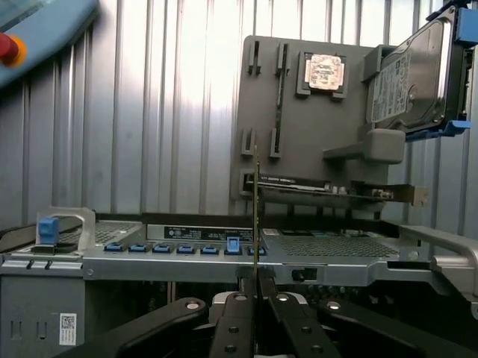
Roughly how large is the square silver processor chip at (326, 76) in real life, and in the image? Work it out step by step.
Physical size ≈ 4.3 cm
Edges: (326, 55), (326, 89)
Apparent size = 89 - 55 = 34 px
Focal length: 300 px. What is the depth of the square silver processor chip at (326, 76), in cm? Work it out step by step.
Distance from the camera = focal length · physical size / apparent size = 300 · 4.3 / 34 = 37.9 cm
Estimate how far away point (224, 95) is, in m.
0.385
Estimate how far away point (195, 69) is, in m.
0.384
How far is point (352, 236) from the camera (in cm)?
34.2
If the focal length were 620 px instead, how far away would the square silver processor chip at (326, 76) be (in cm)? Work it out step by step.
Distance from the camera = focal length · physical size / apparent size = 620 · 4.3 / 34 = 78.4 cm
